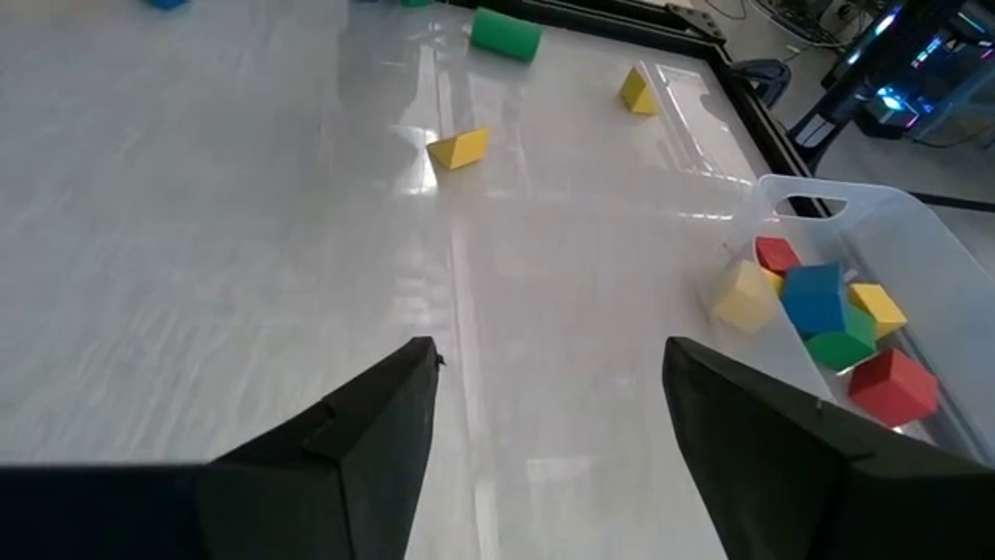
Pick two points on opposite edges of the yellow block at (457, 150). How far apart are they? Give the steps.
Physical size: about 3.9 cm
Edges: (436, 158), (487, 141)
Size in pixels = sqrt((487 - 436)^2 + (158 - 141)^2) = 54 px
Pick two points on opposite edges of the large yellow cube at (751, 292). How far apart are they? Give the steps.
Physical size: about 4.0 cm
Edges: (733, 326), (764, 270)
Size in pixels = sqrt((764 - 733)^2 + (326 - 270)^2) = 64 px
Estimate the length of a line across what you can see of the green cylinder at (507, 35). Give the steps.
Physical size: about 6.0 cm
Edges: (473, 25), (538, 45)
Size in pixels = sqrt((538 - 473)^2 + (45 - 25)^2) = 68 px
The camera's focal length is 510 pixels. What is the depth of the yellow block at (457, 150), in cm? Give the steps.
Distance from the camera = focal length * physical size / size in pixels = 510 * 3.9 / 54 = 36.8 cm
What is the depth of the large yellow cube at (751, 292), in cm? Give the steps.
Distance from the camera = focal length * physical size / size in pixels = 510 * 4.0 / 64 = 31.9 cm
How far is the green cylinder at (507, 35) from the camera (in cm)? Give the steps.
Distance from the camera = focal length * physical size / size in pixels = 510 * 6.0 / 68 = 45.0 cm
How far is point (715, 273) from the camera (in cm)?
35.3
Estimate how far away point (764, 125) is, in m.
0.493
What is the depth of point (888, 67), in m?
1.828
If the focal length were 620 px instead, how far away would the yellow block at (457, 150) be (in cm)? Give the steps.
Distance from the camera = focal length * physical size / size in pixels = 620 * 3.9 / 54 = 44.8 cm
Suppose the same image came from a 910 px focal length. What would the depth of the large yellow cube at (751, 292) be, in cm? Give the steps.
Distance from the camera = focal length * physical size / size in pixels = 910 * 4.0 / 64 = 56.9 cm
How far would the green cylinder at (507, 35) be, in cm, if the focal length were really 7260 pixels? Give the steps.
Distance from the camera = focal length * physical size / size in pixels = 7260 * 6.0 / 68 = 640.6 cm
